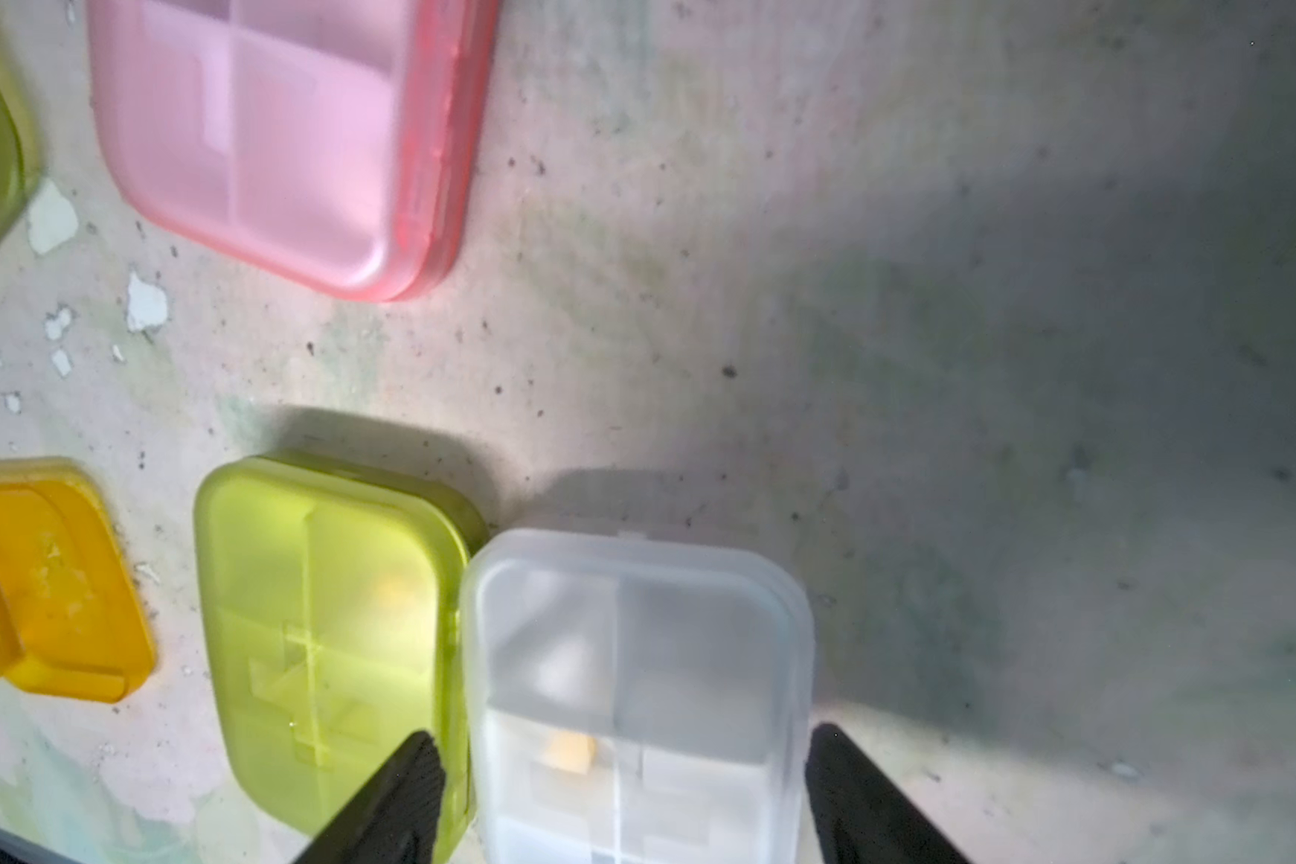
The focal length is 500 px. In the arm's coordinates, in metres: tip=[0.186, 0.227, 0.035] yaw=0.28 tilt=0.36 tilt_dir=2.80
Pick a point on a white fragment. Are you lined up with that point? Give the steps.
White fragment: pixel (51, 212)
Going straight down, the gripper lands at: (618, 733)
Error right in the image ≈ -0.162 m
Error up in the image ≈ 0.098 m
Image right, in the arm's axes = (cos(yaw), sin(yaw)) = (cos(0.28), sin(0.28)) = (0.961, 0.276)
Image up, in the arm's axes = (-sin(yaw), cos(yaw)) = (-0.276, 0.961)
Move = error right × image right + error up × image up = -0.162 × (0.961, 0.276) + 0.098 × (-0.276, 0.961) = (-0.183, 0.049) m
New position = tip + move = (0.186, 0.227) + (-0.183, 0.049) = (0.003, 0.276) m
Distance to move = √((-0.183)² + 0.049²) = 0.189 m
Lined up (within 0.02 m)? 0.189 ≥ 0.02, so no
